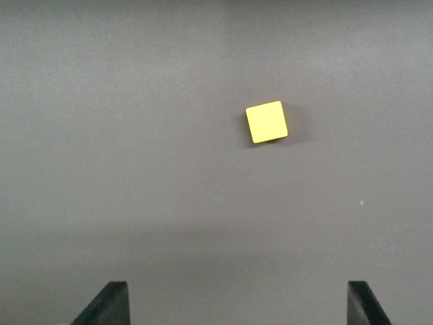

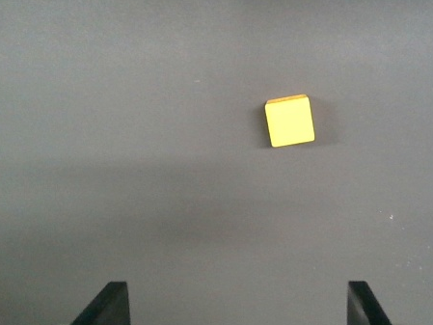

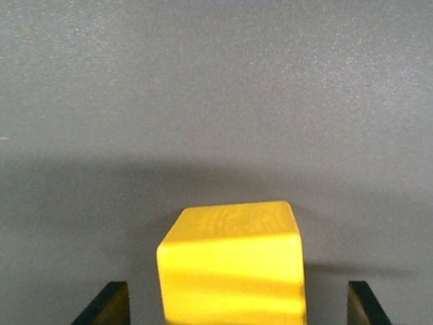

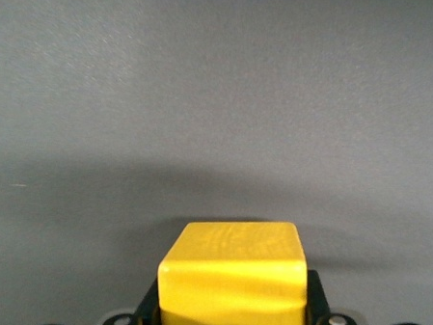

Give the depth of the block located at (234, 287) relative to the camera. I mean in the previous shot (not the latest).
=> 11.6 cm.
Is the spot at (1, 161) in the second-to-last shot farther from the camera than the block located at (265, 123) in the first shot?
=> No.
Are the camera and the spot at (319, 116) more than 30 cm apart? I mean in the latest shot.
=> No.
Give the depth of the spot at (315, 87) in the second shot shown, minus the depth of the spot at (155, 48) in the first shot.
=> -13.0 cm.
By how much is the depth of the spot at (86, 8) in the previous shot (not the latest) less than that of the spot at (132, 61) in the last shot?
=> 2.7 cm.
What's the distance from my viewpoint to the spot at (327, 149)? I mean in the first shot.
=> 54.9 cm.
